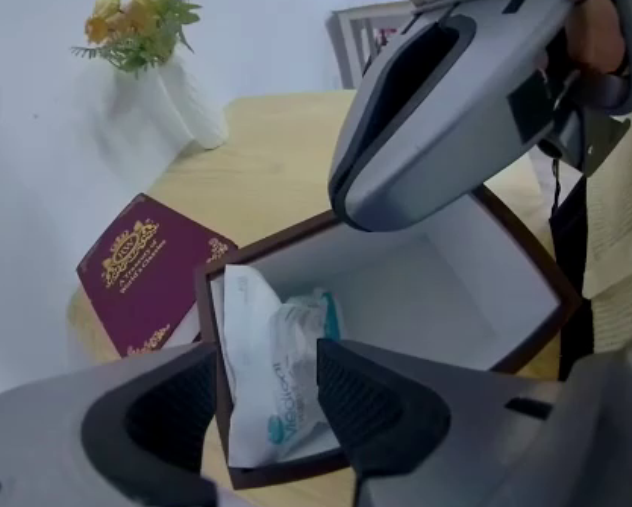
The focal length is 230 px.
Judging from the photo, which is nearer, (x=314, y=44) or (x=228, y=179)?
(x=228, y=179)

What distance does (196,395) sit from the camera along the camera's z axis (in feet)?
0.23

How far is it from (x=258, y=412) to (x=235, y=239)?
0.676 feet

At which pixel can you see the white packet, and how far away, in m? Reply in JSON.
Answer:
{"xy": [273, 375], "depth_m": 0.107}

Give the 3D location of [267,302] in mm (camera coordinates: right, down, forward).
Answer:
(-26, 27, 123)

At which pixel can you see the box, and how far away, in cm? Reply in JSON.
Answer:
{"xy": [447, 286], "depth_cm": 20.0}

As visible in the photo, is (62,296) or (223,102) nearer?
(62,296)

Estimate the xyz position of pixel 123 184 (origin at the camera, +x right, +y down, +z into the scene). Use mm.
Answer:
(-330, -118, 296)

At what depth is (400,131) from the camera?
0.07 metres

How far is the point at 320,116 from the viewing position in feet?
1.24

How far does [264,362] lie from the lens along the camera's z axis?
10.7 centimetres

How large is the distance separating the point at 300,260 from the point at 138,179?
0.37 m

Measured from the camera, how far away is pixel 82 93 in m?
0.18

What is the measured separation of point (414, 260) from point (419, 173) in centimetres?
16.4

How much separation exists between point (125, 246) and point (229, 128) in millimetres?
322

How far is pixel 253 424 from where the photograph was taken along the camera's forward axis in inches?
3.64

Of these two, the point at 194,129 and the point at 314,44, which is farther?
the point at 314,44

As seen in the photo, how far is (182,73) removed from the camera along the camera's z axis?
0.800 feet

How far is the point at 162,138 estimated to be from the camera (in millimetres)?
343
